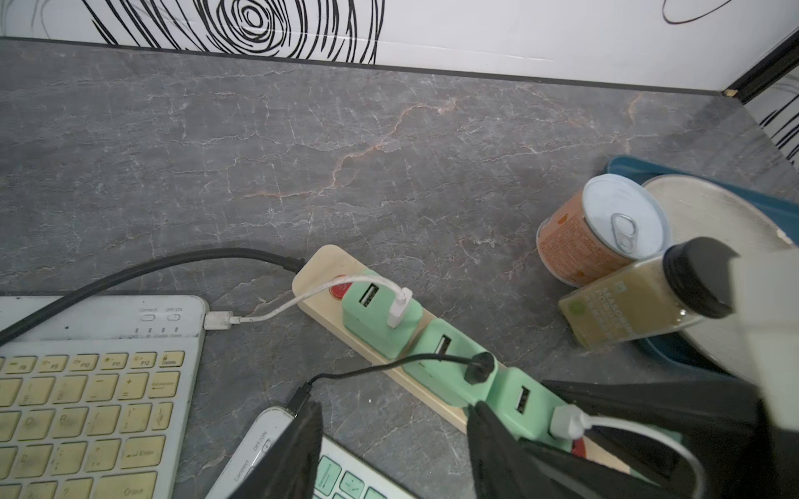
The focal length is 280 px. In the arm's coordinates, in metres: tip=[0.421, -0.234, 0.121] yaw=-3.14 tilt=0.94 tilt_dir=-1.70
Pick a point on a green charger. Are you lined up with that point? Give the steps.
Green charger: at (367, 300)
Going straight down, the gripper lands at: (368, 404)
Offset right in the image ≈ -0.009 m
Offset up in the image ≈ 0.048 m
Image right, in the arm's axes = (cos(yaw), sin(yaw)) = (cos(-3.14), sin(-3.14)) = (-1.000, -0.002)
Image up, in the arm's axes = (-sin(yaw), cos(yaw)) = (0.002, -1.000)
Move = offset right * image right + offset up * image up = -0.009 * (-1.000, -0.002) + 0.048 * (0.002, -1.000) = (0.009, -0.048) m
Target = tip + move = (0.421, -0.234) + (0.009, -0.048) = (0.430, -0.282) m
Length of the move = sqrt(0.009^2 + (-0.048)^2) = 0.049 m
Lined up (within 0.02 m)? 0.049 >= 0.02, so no
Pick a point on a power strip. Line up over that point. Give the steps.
Power strip: at (331, 262)
Going straight down, the gripper lands at: (368, 404)
Offset right in the image ≈ -0.033 m
Offset up in the image ≈ 0.087 m
Image right, in the arm's axes = (cos(yaw), sin(yaw)) = (cos(-3.14), sin(-3.14)) = (-1.000, -0.002)
Image up, in the arm's axes = (-sin(yaw), cos(yaw)) = (0.002, -1.000)
Move = offset right * image right + offset up * image up = -0.033 * (-1.000, -0.002) + 0.087 * (0.002, -1.000) = (0.033, -0.087) m
Target = tip + move = (0.421, -0.234) + (0.033, -0.087) = (0.454, -0.321) m
Length of the move = sqrt(0.033^2 + (-0.087)^2) = 0.093 m
Lined up already (within 0.02 m)? 0.093 >= 0.02, so no
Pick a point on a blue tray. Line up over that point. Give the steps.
Blue tray: at (670, 347)
Going straight down, the gripper lands at: (368, 404)
Offset right in the image ≈ 0.263 m
Offset up in the image ≈ 0.042 m
Image right, in the arm's axes = (cos(yaw), sin(yaw)) = (cos(-3.14), sin(-3.14)) = (-1.000, -0.002)
Image up, in the arm's axes = (-sin(yaw), cos(yaw)) = (0.002, -1.000)
Move = offset right * image right + offset up * image up = 0.263 * (-1.000, -0.002) + 0.042 * (0.002, -1.000) = (-0.263, -0.043) m
Target = tip + move = (0.421, -0.234) + (-0.263, -0.043) = (0.158, -0.277) m
Length of the move = sqrt((-0.263)^2 + (-0.043)^2) = 0.266 m
Lined up already (within 0.02 m)? 0.266 >= 0.02, so no
